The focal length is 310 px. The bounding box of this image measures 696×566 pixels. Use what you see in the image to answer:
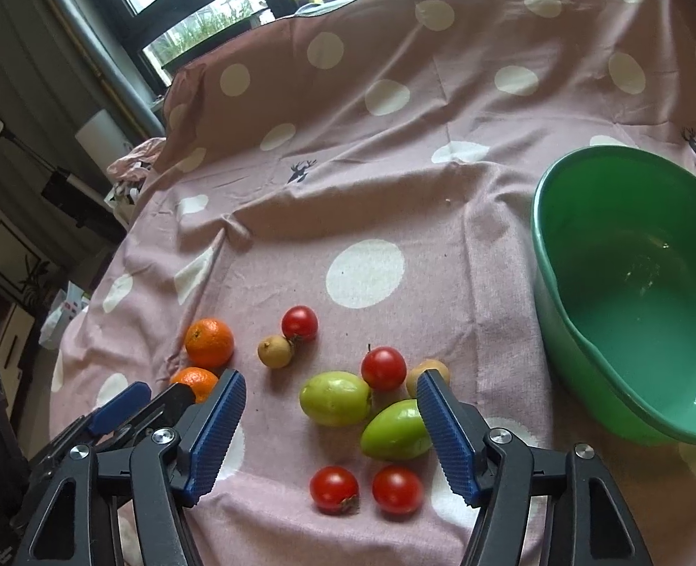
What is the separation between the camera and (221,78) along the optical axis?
49.2 cm

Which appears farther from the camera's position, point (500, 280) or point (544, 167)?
point (544, 167)

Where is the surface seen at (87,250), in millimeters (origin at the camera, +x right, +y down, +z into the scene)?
(-1707, -232, 1526)

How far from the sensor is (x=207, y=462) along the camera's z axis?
2.68 inches

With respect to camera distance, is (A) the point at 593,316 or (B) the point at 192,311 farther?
(B) the point at 192,311

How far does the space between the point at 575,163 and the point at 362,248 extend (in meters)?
0.195

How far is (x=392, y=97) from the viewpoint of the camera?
399 millimetres

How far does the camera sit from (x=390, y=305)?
0.777 ft

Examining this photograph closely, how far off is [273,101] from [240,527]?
60.2cm

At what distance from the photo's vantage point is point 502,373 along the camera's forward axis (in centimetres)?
15.7

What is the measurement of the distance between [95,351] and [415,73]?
1.994 feet

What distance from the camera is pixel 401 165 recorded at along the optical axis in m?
0.326

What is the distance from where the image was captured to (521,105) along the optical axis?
1.078 ft

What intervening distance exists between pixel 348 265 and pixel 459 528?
0.717 ft

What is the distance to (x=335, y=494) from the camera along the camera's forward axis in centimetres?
14.4

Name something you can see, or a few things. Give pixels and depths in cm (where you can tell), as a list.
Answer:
- tan fruit (436,367)
- green bowl (639,300)
- red tomato (383,368): 18.4 cm

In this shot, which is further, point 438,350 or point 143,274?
point 143,274

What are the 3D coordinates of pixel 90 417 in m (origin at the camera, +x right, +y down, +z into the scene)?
(-0.178, 0.092, 0.147)
